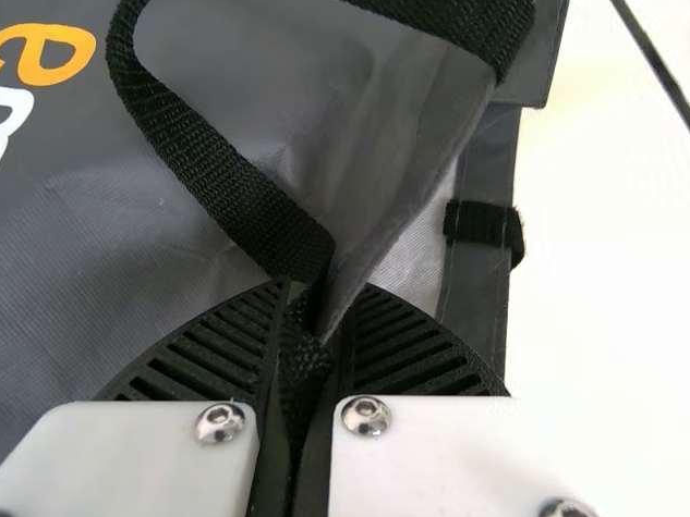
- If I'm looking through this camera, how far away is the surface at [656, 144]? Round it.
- About 38 centimeters.
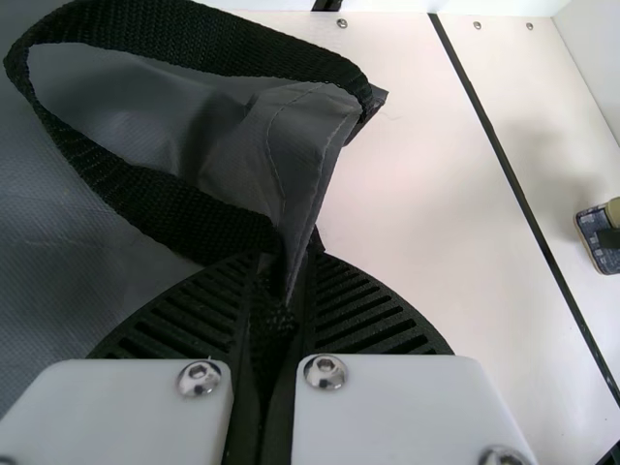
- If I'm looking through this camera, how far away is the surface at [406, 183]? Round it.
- About 42 centimeters.
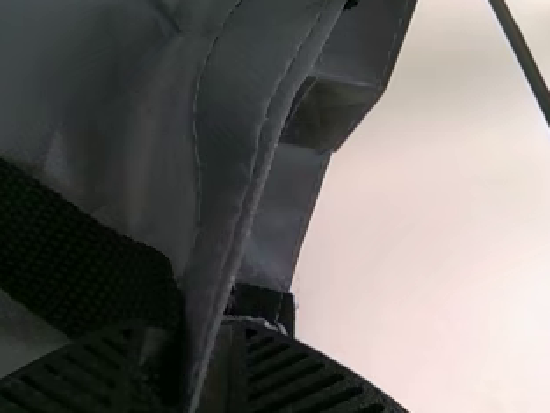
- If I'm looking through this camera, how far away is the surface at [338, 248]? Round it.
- About 39 centimeters.
